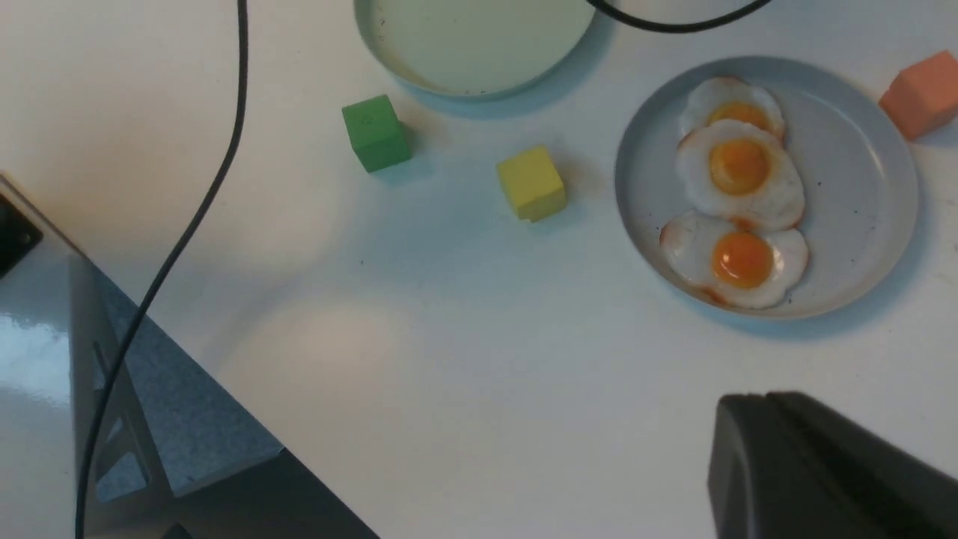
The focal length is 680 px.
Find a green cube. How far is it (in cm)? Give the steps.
Position in the image: (376, 132)
Endpoints: (366, 99), (388, 166)
Apparent span = sqrt((388 - 366)**2 + (166 - 99)**2) = 71 px
Real span ~ 5.1 cm
Depth = focal length * real span / apparent span = 680 * 5.1 / 71 = 48.8 cm
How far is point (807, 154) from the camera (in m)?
0.483
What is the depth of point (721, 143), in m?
0.481
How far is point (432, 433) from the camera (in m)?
0.453
